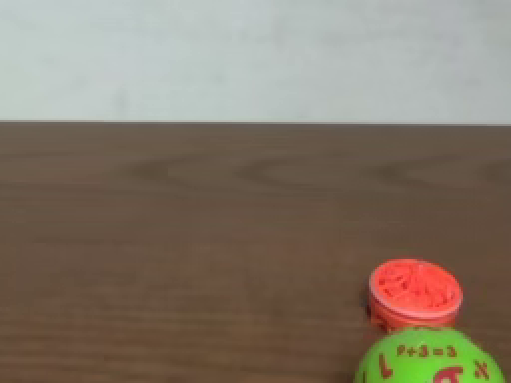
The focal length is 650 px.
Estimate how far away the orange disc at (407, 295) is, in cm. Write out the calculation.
Real size ≈ 5.1 cm
Edge pixels: (370, 295), (462, 295)
Apparent size = 462 - 370 = 92 px
Depth = focal length · real size / apparent size = 650 · 5.1 / 92 = 36.0 cm
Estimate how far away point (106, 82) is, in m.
0.594
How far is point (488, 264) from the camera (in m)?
0.434
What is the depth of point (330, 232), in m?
0.463
